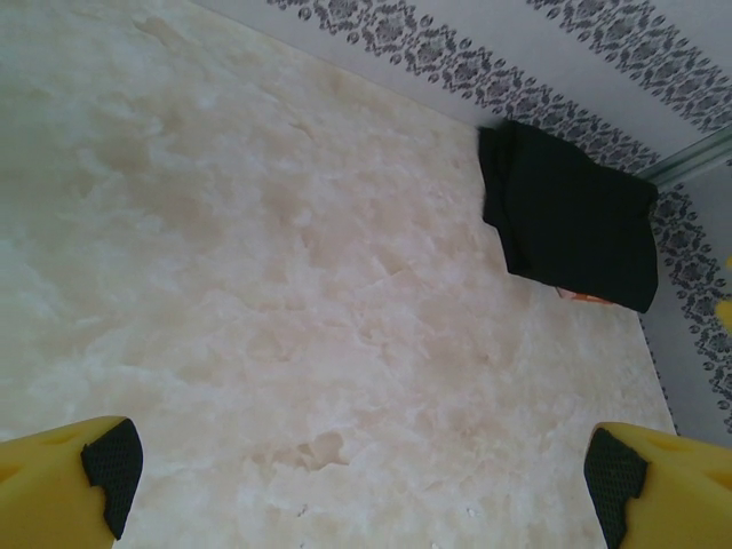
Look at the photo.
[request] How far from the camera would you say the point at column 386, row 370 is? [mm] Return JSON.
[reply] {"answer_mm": 409}
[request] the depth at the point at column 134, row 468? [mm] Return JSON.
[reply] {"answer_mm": 93}
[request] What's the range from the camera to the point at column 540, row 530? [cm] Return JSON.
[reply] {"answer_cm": 44}
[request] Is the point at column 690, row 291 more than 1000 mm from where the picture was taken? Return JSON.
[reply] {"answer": false}
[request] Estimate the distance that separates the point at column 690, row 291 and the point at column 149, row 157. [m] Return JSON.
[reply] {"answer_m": 0.81}
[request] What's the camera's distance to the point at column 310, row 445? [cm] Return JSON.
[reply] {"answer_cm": 34}
